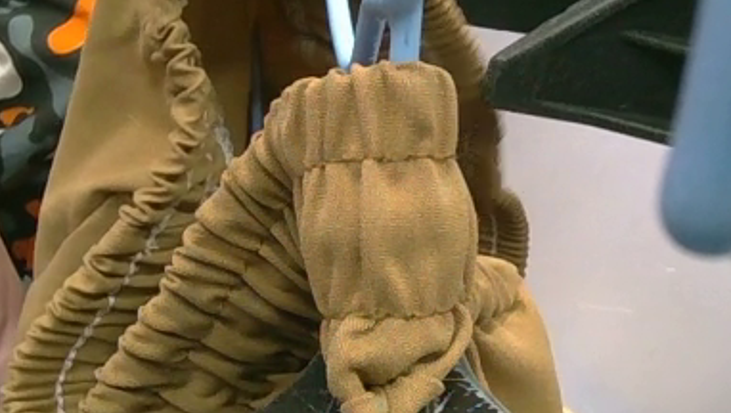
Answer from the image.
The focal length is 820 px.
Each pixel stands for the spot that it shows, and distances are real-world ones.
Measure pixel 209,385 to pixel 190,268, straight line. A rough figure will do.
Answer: 2 centimetres.
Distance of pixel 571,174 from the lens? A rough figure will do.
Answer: 83 centimetres.
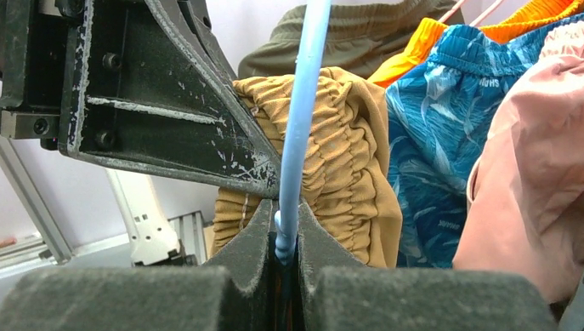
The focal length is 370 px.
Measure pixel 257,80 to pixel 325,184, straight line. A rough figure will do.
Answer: 5 centimetres.
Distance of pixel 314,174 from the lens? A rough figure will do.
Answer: 15 centimetres.
